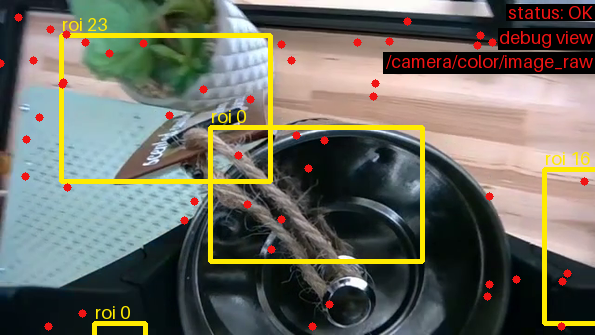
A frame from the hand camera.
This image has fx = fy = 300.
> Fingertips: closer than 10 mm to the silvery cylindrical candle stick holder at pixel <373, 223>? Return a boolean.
false
